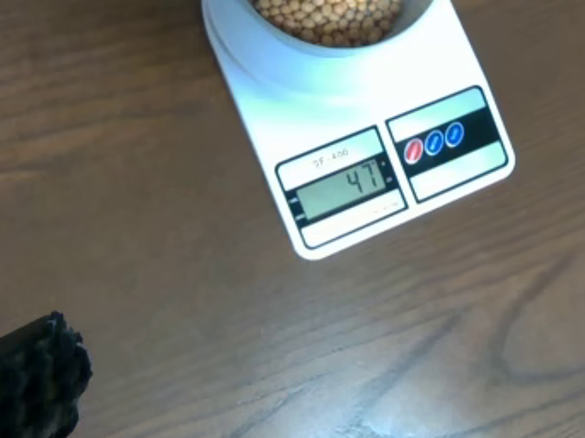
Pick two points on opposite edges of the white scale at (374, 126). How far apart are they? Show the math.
Physical span ≈ 15.1 cm
Edge pixels: (240, 111), (460, 23)
Span in the image = √((460 − 240)² + (111 − 23)²) = 237 px
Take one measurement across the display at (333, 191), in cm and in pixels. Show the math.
Physical span ≈ 5.2 cm
Edge pixels: (303, 205), (381, 172)
Span in the image = √((381 − 303)² + (205 − 172)²) = 85 px
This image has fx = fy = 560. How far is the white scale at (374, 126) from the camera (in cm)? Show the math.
Distance from the camera = focal length × physical span ÷ span in the image = 560 × 15.1 ÷ 237 = 35.7 cm
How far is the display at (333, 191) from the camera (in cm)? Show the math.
Distance from the camera = focal length × physical span ÷ span in the image = 560 × 5.2 ÷ 85 = 34.3 cm
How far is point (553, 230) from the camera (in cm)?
37.1
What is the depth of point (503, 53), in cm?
38.4
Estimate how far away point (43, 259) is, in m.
0.32
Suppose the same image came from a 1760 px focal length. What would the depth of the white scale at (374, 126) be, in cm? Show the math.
Distance from the camera = focal length × physical span ÷ span in the image = 1760 × 15.1 ÷ 237 = 112.1 cm
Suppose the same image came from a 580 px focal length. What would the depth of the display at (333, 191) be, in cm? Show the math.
Distance from the camera = focal length × physical span ÷ span in the image = 580 × 5.2 ÷ 85 = 35.5 cm
